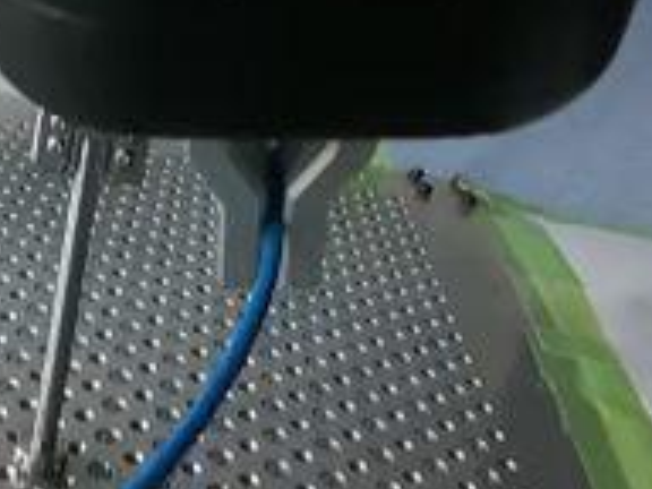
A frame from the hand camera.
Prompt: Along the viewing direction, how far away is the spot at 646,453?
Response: About 0.444 m.

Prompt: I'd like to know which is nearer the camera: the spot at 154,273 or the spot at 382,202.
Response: The spot at 154,273.

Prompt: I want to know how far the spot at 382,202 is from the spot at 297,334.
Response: About 0.209 m.

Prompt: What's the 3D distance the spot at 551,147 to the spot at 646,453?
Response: About 0.524 m.

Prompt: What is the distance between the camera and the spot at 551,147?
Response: About 0.935 m.

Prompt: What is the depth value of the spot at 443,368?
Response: About 0.466 m.

